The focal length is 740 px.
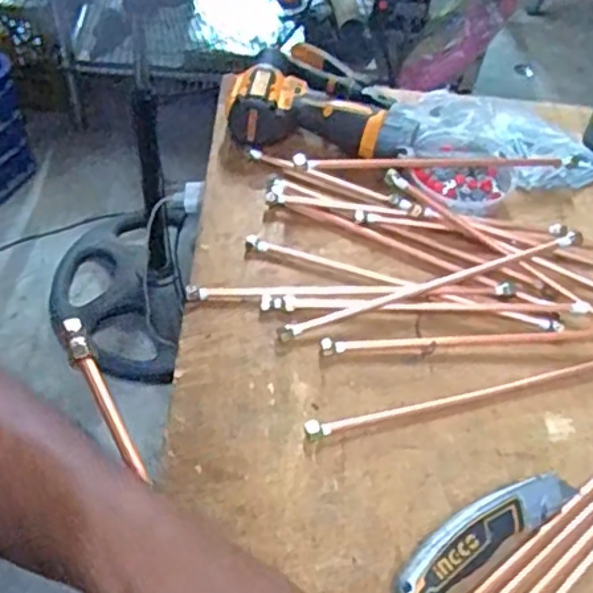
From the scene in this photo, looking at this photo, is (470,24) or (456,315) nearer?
(456,315)

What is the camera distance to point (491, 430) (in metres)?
0.63

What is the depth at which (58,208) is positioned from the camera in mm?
1807

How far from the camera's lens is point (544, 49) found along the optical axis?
225.1 cm

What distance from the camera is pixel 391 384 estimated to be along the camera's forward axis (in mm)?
644

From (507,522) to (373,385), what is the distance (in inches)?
6.05

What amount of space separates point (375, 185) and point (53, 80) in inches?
55.18

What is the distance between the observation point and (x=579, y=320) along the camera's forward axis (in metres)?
0.69

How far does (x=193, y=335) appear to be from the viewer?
2.172 ft

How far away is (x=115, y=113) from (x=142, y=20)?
9.59 inches

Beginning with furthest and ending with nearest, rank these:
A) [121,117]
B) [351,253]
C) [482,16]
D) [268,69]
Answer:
[121,117]
[482,16]
[268,69]
[351,253]

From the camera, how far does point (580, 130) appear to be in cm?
86.4

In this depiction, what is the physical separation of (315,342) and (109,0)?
1489mm

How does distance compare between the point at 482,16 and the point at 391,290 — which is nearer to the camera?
the point at 391,290

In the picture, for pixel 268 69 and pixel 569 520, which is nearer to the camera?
pixel 569 520

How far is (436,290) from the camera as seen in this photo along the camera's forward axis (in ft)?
2.26

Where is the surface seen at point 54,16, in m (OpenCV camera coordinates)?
(-0.586, -0.679, 1.776)

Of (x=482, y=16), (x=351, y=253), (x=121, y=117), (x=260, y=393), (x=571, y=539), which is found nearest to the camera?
(x=571, y=539)

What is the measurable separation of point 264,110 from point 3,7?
1282 mm

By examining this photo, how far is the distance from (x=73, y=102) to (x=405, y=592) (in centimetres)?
170.3

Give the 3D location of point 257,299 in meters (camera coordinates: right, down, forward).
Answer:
(-0.036, 0.003, 0.683)

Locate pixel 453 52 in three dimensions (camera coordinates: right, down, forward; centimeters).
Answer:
(36.7, -57.1, 172.7)

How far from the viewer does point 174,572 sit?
0.870ft
